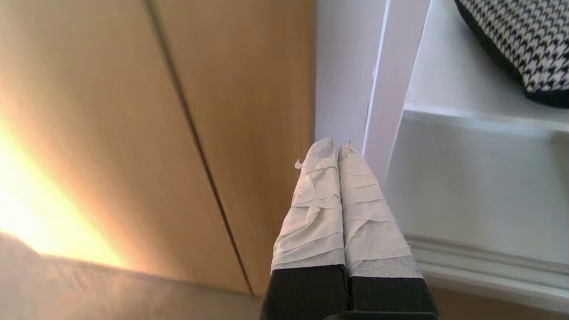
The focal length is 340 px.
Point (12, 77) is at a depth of 45.3 centimetres.
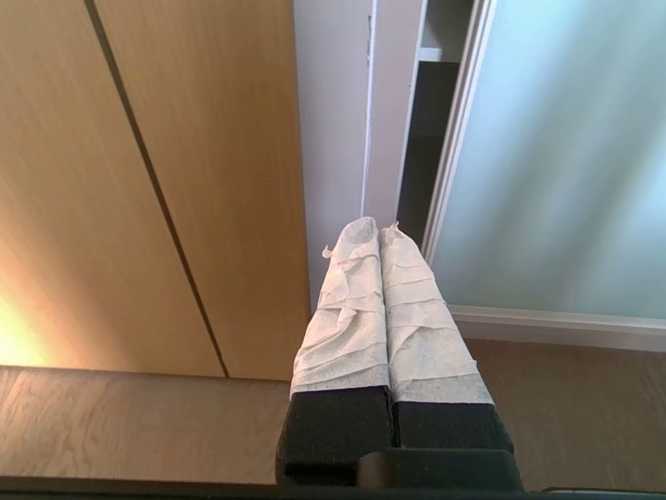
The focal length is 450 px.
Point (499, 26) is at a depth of 50.1 centimetres.
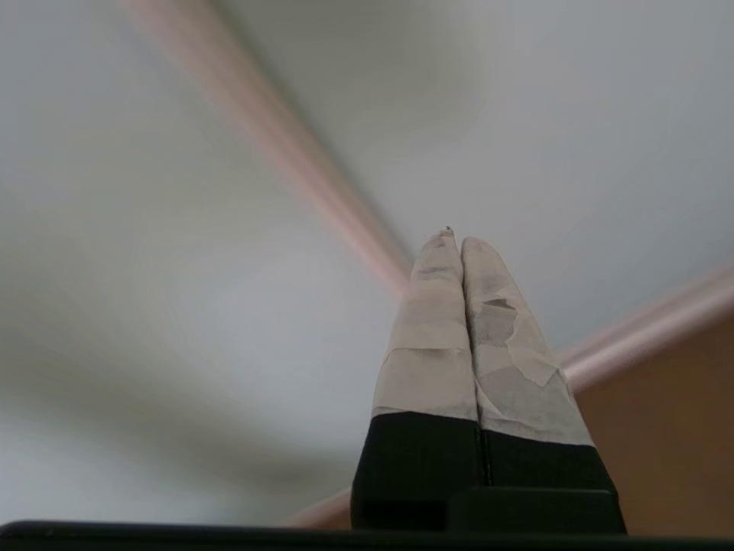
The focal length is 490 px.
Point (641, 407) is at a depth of 84.5 centimetres.
